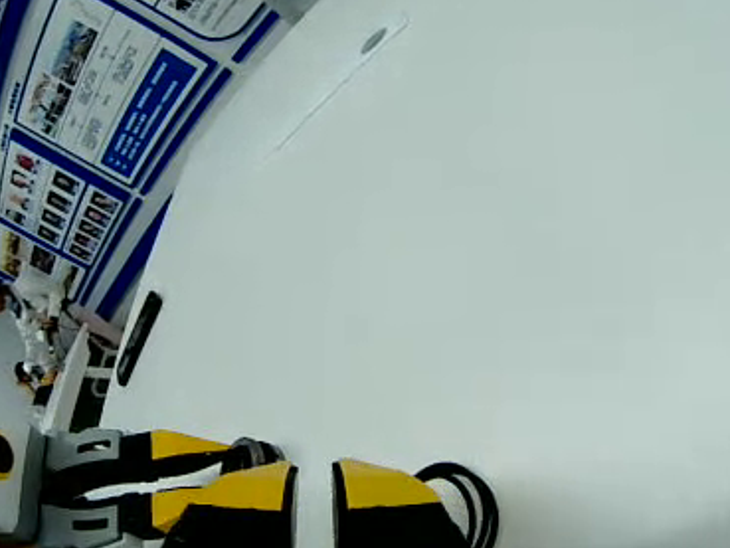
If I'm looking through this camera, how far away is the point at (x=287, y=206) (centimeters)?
37.1 cm

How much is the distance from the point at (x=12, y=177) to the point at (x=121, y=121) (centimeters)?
115.0 cm

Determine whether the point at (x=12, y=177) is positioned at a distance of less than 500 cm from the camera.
Yes

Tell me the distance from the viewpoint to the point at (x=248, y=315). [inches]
13.0 in

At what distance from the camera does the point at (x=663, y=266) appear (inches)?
4.5 in

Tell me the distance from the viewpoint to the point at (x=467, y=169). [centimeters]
21.1 cm

